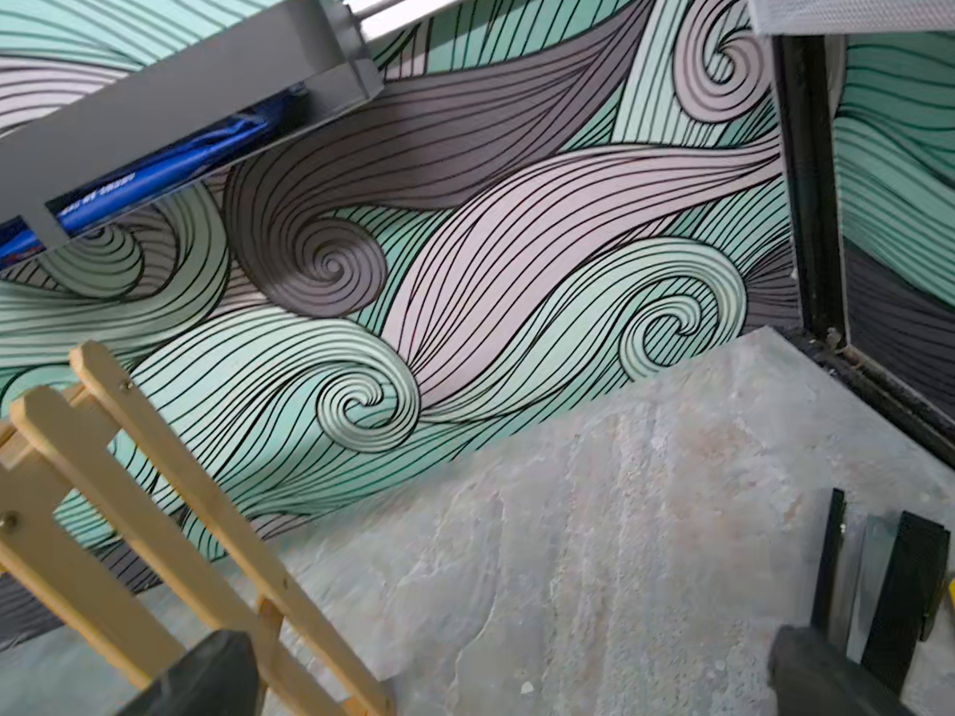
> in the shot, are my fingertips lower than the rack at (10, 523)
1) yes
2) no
1)
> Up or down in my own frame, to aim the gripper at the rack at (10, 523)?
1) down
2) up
1)
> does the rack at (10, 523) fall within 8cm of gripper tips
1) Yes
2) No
2)
